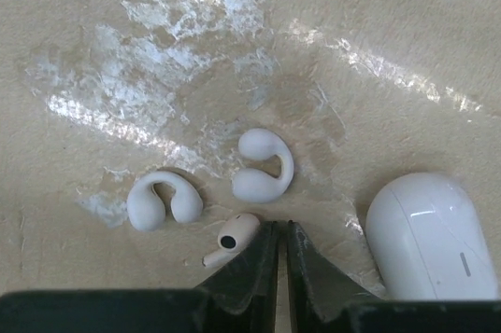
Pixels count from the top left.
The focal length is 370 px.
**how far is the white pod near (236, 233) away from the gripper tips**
Approx. 1.9cm

